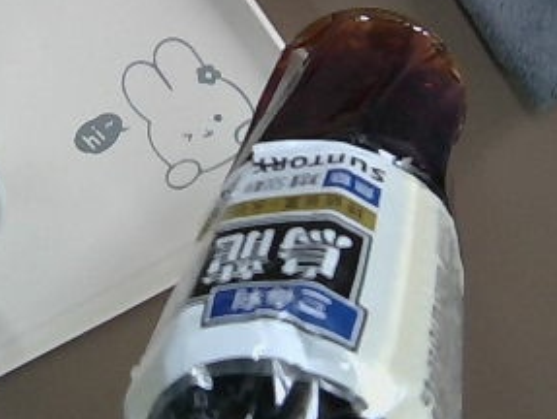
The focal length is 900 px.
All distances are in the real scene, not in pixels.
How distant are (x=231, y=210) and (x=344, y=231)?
25 millimetres

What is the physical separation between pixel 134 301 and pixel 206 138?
101 mm

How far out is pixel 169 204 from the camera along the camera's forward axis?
436 millimetres

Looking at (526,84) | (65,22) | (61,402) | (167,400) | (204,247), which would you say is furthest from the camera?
(61,402)

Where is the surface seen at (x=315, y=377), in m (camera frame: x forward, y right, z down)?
(0.157, 0.006, 0.028)

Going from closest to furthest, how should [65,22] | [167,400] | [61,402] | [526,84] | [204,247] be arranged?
1. [167,400]
2. [204,247]
3. [526,84]
4. [65,22]
5. [61,402]

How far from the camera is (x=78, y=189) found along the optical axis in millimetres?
442

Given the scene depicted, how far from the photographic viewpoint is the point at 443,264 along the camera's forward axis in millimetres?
189

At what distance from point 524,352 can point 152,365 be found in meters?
0.304

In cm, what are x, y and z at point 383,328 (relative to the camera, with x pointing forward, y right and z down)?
(16.7, 1.8, 2.1)

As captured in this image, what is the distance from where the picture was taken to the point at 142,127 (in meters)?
0.420

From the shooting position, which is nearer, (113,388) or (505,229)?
(505,229)

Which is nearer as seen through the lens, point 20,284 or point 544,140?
point 544,140

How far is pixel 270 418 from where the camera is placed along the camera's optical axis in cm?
15.5

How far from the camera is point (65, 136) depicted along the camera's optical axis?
0.430 metres

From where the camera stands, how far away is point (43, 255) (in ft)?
1.523

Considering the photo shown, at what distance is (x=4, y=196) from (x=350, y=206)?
12.13 inches

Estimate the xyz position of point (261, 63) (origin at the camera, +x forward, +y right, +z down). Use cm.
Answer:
(39.6, -0.7, -6.5)

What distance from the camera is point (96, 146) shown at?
42.9cm

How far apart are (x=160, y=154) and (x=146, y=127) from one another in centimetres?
1.5

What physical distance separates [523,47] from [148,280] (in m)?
0.212

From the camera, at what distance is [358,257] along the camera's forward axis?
17.7 centimetres
